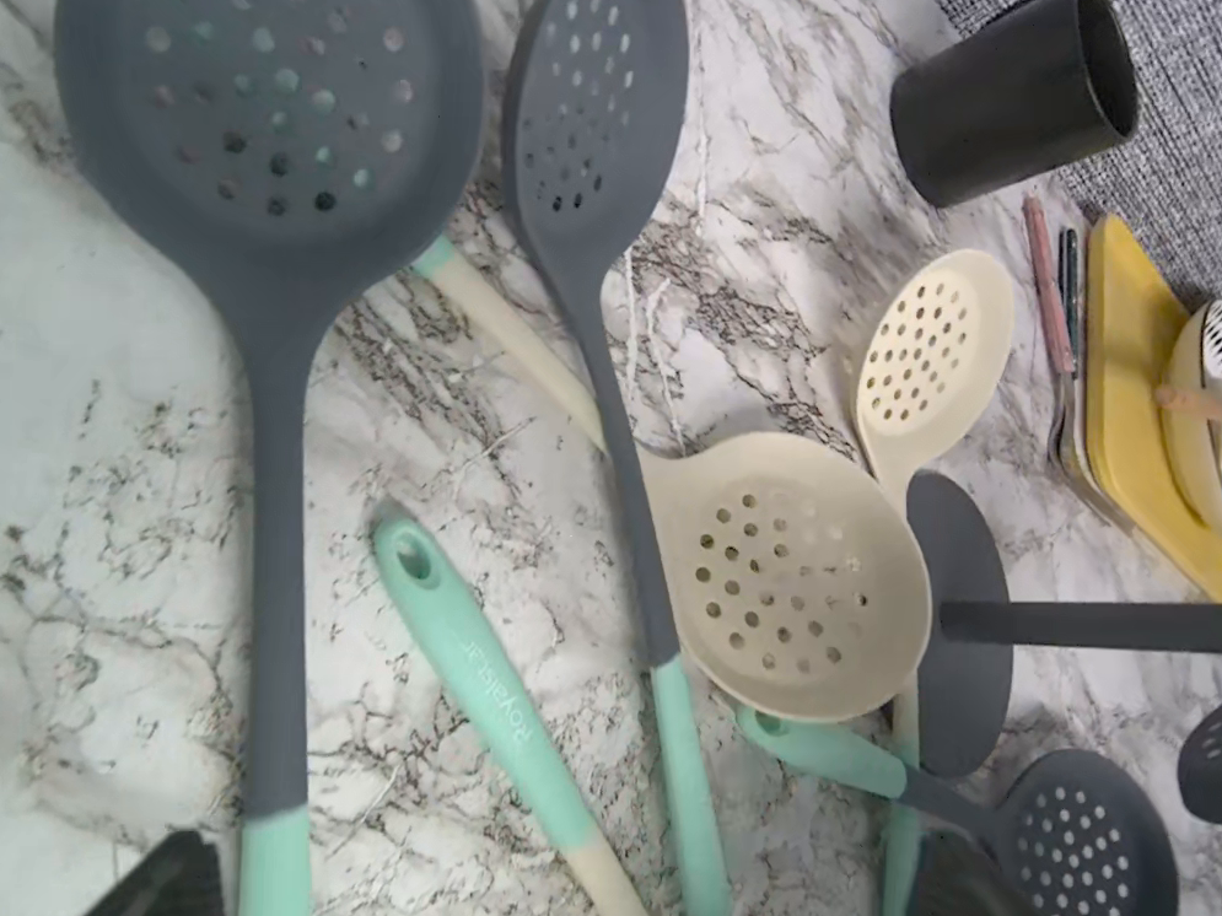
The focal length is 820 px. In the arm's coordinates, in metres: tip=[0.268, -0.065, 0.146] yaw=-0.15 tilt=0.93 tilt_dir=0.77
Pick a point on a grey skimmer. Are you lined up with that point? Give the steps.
Grey skimmer: pixel (270, 74)
Going straight down, the gripper lands at: (197, 730)
Error right in the picture ≈ -0.003 m
Error up in the picture ≈ 0.151 m
Picture right, in the arm's axes = (cos(yaw), sin(yaw)) = (cos(-0.15), sin(-0.15)) = (0.989, -0.149)
Picture up, in the arm's axes = (-sin(yaw), cos(yaw)) = (0.149, 0.989)
Move = error right × picture right + error up × picture up = -0.003 × (0.989, -0.149) + 0.151 × (0.149, 0.989) = (0.020, 0.150) m
New position = tip + move = (0.268, -0.065) + (0.020, 0.150) = (0.288, 0.085) m
Length of the move = √(0.020² + 0.150²) = 0.151 m
Lined up (within 0.02 m)? 0.151 ≥ 0.02, so no
